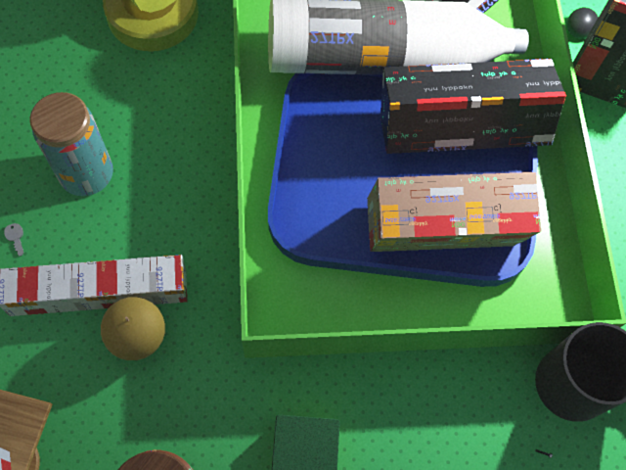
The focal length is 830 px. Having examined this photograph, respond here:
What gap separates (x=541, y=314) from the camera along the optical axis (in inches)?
37.06

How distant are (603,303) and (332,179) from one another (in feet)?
1.11

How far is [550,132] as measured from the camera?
3.155 ft

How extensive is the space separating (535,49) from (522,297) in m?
0.34

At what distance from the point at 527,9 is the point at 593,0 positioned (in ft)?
0.30

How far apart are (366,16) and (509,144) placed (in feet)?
0.73

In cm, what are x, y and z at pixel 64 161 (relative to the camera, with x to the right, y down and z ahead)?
(-26.9, -8.0, 89.0)

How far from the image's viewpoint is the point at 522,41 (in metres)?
1.00

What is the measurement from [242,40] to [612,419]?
636mm

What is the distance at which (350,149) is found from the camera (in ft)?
3.31

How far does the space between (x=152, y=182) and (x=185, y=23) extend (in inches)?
8.33

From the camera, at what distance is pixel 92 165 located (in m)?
0.92

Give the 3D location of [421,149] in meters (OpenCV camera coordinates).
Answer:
(0.126, -0.100, 0.969)

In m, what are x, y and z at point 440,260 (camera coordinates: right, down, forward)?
(0.148, 0.030, 0.958)

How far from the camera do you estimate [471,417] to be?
89.7cm

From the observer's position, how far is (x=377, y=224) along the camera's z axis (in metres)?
0.89

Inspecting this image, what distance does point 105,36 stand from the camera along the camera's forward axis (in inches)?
41.94

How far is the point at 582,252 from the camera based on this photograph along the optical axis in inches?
38.11
